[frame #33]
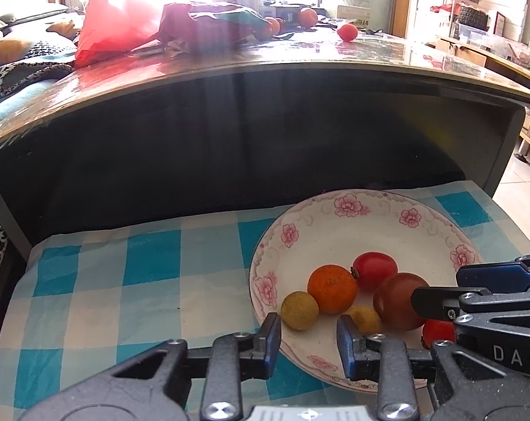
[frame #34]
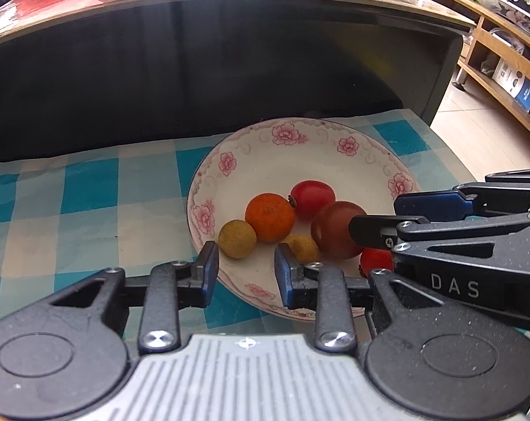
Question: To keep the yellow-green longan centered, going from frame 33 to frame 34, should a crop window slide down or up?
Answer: Up

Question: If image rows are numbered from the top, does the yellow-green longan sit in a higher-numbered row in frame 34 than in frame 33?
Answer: No

